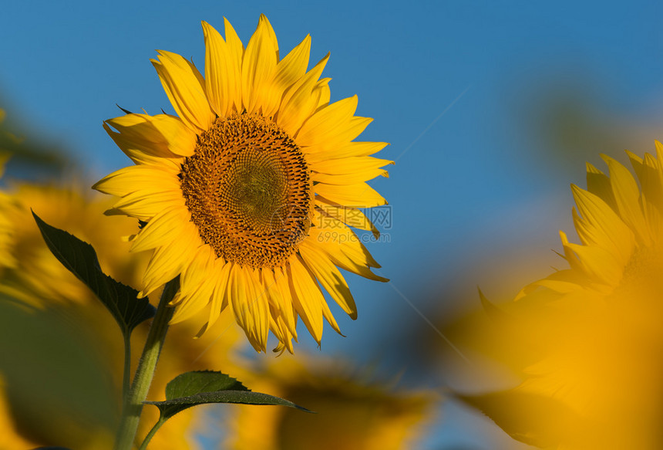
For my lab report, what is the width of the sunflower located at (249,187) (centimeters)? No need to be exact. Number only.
21
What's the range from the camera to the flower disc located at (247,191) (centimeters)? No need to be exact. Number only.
52
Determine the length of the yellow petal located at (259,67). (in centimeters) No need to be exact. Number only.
6
